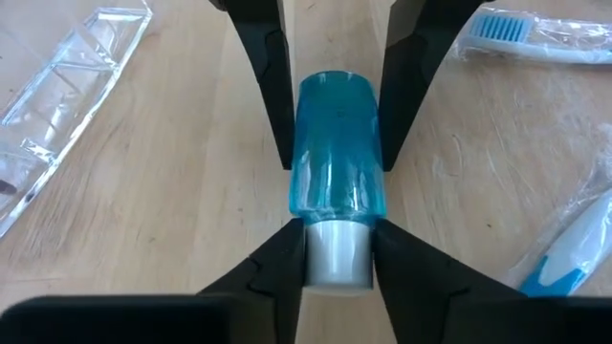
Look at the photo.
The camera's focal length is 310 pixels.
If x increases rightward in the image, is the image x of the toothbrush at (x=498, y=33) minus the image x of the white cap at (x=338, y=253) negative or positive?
Positive.
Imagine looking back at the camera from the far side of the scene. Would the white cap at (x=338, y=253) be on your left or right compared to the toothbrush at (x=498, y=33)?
Right.
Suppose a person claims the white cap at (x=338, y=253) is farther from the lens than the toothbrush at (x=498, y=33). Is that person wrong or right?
Wrong.
